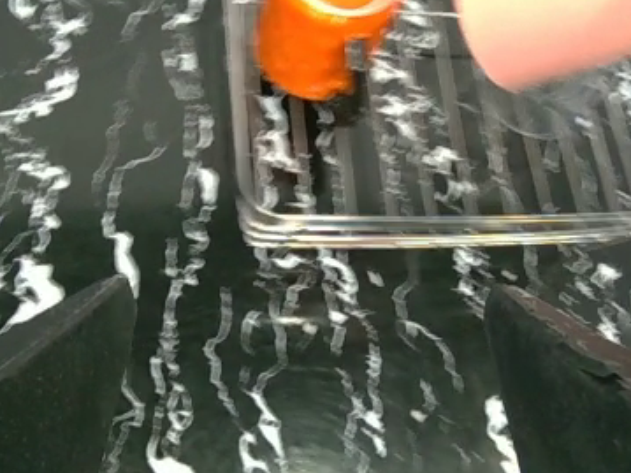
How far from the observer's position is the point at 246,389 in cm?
43.3

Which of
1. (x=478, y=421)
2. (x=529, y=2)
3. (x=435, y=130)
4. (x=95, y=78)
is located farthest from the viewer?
(x=435, y=130)

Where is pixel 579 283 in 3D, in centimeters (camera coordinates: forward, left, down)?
(51.1, -19.7, 3.5)

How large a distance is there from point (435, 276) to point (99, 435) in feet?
1.242

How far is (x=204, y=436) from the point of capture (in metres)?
0.418

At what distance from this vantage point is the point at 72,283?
43.3 cm

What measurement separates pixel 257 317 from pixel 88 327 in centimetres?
33.1

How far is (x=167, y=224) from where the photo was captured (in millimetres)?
460

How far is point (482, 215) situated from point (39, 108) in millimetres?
328

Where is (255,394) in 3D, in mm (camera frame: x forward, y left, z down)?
(433, 38, 99)

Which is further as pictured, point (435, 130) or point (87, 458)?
point (435, 130)

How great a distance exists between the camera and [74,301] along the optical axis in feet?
0.421

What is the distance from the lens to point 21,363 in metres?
0.097

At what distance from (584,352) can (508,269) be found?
41.1cm

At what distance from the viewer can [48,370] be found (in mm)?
104

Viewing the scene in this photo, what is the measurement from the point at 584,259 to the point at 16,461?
491mm

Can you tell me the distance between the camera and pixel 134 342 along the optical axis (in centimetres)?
42.8

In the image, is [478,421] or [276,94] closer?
[478,421]

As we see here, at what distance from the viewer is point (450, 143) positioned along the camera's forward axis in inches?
20.94

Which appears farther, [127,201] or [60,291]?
[127,201]

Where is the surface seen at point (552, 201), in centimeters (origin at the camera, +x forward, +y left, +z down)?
(53.3, -18.5, -2.8)

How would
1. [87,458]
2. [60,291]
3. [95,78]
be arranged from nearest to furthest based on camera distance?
[87,458], [60,291], [95,78]

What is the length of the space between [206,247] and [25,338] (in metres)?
0.354
